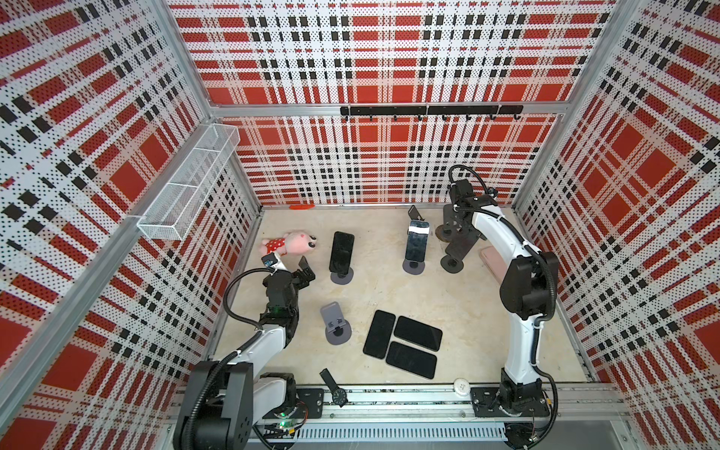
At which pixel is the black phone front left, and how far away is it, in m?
(381, 326), 0.883 m
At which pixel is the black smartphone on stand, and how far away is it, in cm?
(421, 362), 81.9 cm
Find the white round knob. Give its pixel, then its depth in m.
(462, 387), 0.766 m
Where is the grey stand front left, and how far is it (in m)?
(338, 332), 0.874 m
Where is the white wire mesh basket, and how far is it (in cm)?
(170, 215), 69.3 cm
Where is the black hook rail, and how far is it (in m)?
(443, 110), 0.887 m
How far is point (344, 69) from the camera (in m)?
0.832
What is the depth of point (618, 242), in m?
0.753
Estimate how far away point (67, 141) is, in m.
0.512
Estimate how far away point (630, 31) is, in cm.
71.9
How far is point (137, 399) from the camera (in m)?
0.646
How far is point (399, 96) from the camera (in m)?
0.902
